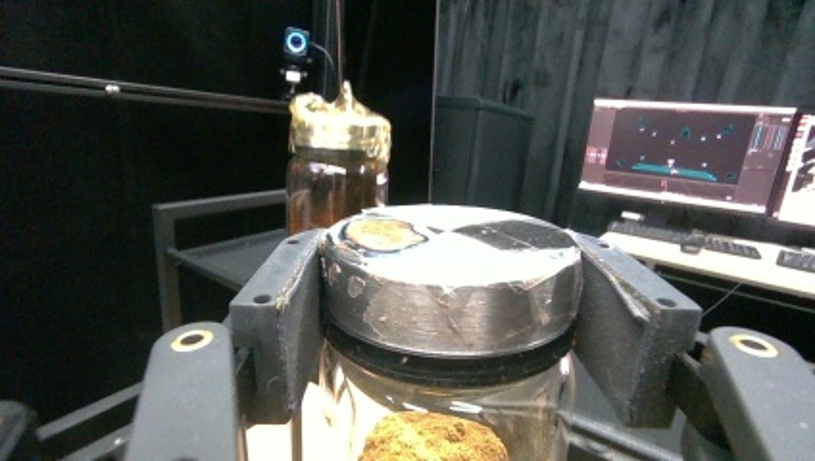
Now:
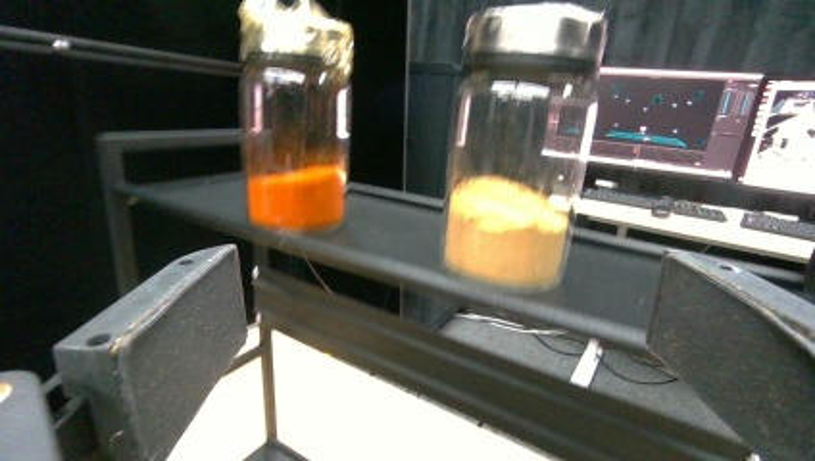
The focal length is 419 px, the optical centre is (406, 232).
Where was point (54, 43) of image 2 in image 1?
[106, 87]
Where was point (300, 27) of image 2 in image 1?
[345, 127]
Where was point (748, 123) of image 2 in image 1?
[782, 158]
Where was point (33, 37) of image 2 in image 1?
[89, 82]
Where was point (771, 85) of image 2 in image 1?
[806, 119]
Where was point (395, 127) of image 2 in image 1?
[420, 161]
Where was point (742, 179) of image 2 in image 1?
[778, 214]
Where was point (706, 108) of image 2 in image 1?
[736, 142]
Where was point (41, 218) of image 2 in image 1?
[84, 246]
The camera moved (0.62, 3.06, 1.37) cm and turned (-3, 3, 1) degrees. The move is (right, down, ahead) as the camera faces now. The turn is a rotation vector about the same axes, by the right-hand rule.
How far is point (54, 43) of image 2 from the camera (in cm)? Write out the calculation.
Same point in image 1: (106, 87)
Lens distortion: small
Without the rotation = (106, 87) rotated by (3, -3, -1) degrees = (62, 61)
Shift in y = 61 − 43 = 18 px
Pixels from centre = 61 − 232 = -171 px
Depth = (focal length × move down − pixels from centre × move ahead) / shift = (419 × 3.06 − (-171) × 1.37) / 18 = (1282.14 − (-234.27)) / 18 = 1516.41 / 18 = 84.2 cm
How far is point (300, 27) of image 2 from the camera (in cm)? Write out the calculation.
Same point in image 1: (345, 127)
Lens distortion: small
Without the rotation = (345, 127) rotated by (3, -3, -1) degrees = (319, 104)
Shift in y = 104 − 27 = 77 px
Pixels from centre = 104 − 232 = -128 px
Depth = (focal length × move down − pixels from centre × move ahead) / shift = (419 × 3.06 − (-128) × 1.37) / 77 = (1282.14 − (-175.36)) / 77 = 1457.5 / 77 = 18.9 cm
